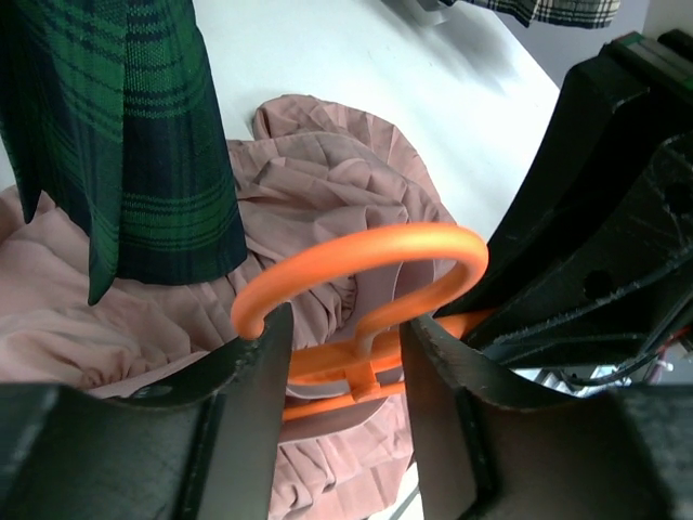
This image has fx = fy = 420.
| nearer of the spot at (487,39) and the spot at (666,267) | The spot at (666,267) |
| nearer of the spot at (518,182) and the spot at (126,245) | The spot at (126,245) |
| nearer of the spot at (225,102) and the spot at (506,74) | The spot at (225,102) |
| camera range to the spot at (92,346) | 8.4in |
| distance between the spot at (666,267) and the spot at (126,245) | 9.1in |
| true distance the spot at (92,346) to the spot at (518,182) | 17.2in |
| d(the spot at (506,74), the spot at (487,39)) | 2.2in |
